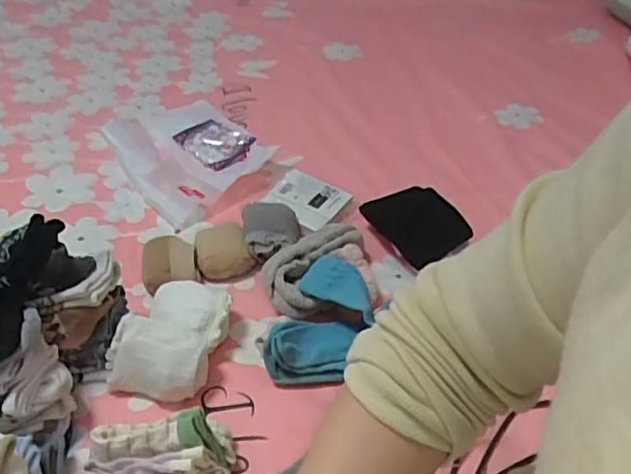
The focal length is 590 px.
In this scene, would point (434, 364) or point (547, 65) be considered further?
point (547, 65)

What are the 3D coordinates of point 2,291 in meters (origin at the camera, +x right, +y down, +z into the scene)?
(-0.280, 0.049, 0.525)

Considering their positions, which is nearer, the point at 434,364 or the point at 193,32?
the point at 434,364

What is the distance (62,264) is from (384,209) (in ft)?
1.252

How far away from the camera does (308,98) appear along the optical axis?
1.118 m

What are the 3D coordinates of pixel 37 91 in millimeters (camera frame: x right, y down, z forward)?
(-448, -234, 946)

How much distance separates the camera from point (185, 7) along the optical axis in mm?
1174

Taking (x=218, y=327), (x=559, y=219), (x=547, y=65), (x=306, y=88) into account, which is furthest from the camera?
(x=547, y=65)

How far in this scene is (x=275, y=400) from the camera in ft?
1.891

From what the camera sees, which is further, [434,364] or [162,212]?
[162,212]

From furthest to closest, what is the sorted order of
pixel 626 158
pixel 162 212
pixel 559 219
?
pixel 162 212, pixel 559 219, pixel 626 158

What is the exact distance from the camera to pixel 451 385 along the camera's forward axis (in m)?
0.346

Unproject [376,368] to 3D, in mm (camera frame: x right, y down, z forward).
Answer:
(36, 77, 346)

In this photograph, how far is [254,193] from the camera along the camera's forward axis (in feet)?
2.651

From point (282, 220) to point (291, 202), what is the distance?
49 mm

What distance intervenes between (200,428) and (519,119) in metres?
0.735

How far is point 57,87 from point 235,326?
1.843 feet

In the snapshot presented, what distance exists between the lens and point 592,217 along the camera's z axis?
0.855 ft

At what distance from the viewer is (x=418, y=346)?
1.141 feet

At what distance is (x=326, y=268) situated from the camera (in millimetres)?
647

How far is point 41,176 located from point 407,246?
506mm

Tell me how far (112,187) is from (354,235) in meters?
0.351

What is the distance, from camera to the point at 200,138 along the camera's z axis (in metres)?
0.882
